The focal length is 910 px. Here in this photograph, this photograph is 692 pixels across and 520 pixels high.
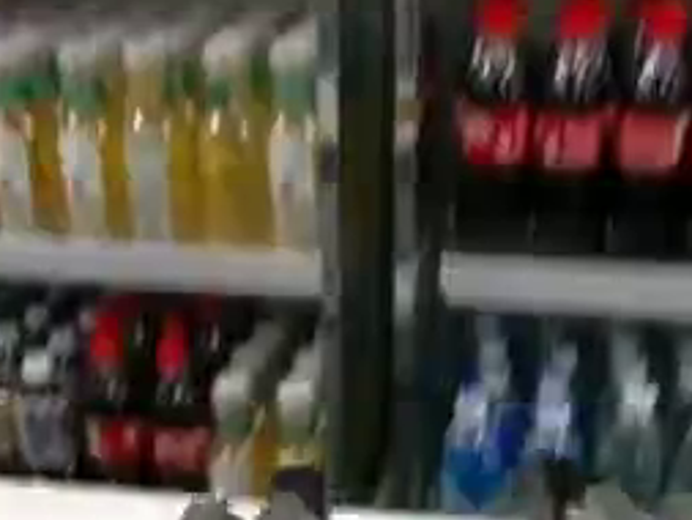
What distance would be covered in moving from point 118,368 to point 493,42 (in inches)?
20.18

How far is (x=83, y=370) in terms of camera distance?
1.003 m

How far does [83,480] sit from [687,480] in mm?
652

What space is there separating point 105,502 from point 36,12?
847 millimetres

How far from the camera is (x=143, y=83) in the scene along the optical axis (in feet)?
2.942

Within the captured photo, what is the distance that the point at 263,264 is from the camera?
0.882 m

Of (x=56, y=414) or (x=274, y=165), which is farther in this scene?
(x=56, y=414)

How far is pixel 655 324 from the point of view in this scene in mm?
1022

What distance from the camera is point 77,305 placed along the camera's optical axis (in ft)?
3.796

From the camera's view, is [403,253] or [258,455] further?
[258,455]

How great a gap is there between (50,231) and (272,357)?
26.9 centimetres

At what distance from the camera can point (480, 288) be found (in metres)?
0.836

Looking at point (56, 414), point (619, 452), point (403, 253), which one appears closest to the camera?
point (403, 253)

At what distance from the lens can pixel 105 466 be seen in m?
1.004

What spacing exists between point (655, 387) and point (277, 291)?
399 mm

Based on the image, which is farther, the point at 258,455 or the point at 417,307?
the point at 258,455

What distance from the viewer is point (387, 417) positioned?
0.858 meters

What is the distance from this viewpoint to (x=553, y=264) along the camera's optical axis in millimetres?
835

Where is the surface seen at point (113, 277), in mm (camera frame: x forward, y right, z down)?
(923, -230, 19)

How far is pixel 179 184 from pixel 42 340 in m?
0.299

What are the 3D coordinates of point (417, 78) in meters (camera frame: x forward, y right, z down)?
(0.743, 0.059, -0.147)

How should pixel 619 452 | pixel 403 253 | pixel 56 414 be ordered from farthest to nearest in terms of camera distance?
pixel 56 414, pixel 619 452, pixel 403 253

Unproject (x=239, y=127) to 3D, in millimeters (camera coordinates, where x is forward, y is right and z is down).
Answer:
(893, -102, -127)
